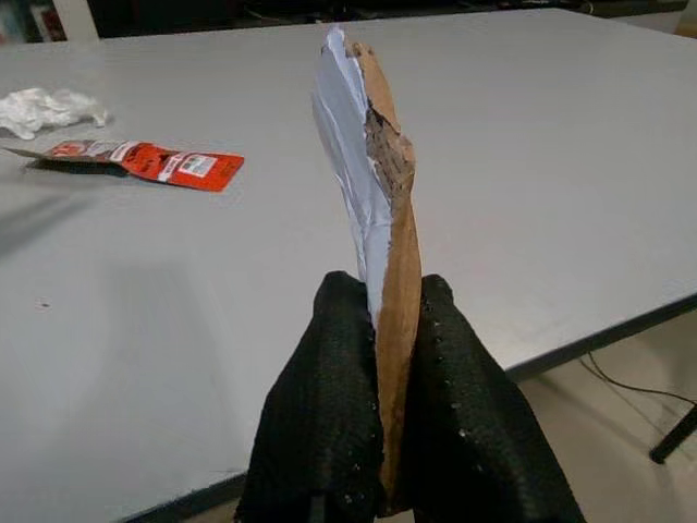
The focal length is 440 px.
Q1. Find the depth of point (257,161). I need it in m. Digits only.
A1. 0.324

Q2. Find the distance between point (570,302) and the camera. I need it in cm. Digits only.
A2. 21.7

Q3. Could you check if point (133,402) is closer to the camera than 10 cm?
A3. No

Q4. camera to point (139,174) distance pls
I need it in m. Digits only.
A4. 0.304

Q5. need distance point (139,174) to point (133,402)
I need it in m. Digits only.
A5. 0.185

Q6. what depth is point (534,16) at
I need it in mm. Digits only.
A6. 823

